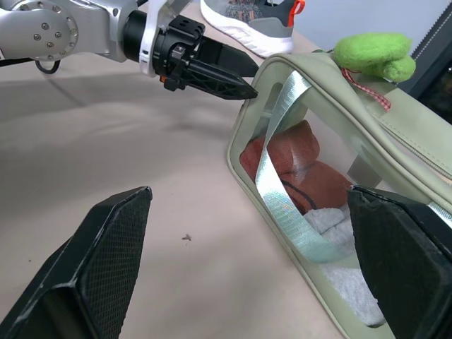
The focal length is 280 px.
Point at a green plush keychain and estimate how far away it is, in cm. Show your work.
Location: (378, 54)
Endpoints: (375, 33), (375, 75)
Apparent size = 75 - 33 = 42 px
Actual size ≈ 3.6 cm
Distance = focal length * actual size / apparent size = 280 * 3.6 / 42 = 24.0 cm
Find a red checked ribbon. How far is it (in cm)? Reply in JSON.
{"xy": [382, 100], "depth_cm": 26.1}
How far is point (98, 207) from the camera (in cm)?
7.7
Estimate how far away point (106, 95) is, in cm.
35.2
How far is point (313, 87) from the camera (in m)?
0.226
